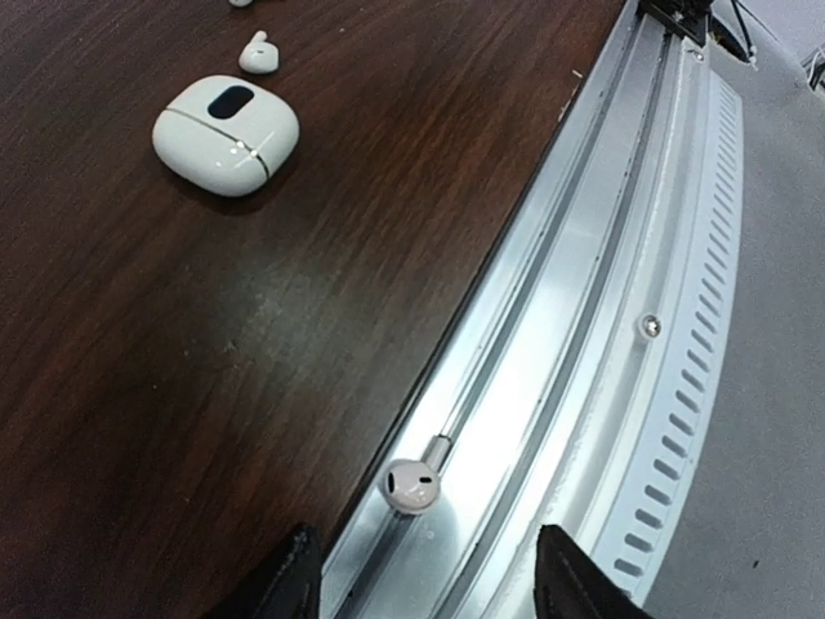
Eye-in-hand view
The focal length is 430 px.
**Question:** If the charging case at (224, 134) were pushed sideways toward the image's middle, would it go left or right?
**Answer:** Right.

**Question:** Which way does the charging case at (224, 134) travel if it's shoved outward, away from the photo's middle, right or left?
**Answer:** Left.

